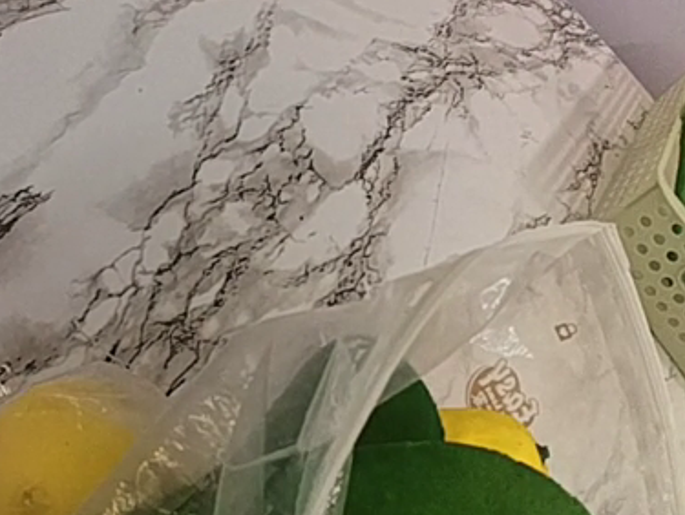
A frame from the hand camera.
Is the camera closer to the spot at (201,322) than to the spot at (481,187)? Yes
Is the camera closer to the spot at (136,269) than to the spot at (298,13)? Yes
Is the camera closer to the spot at (295,287) than to the spot at (521,30)? Yes
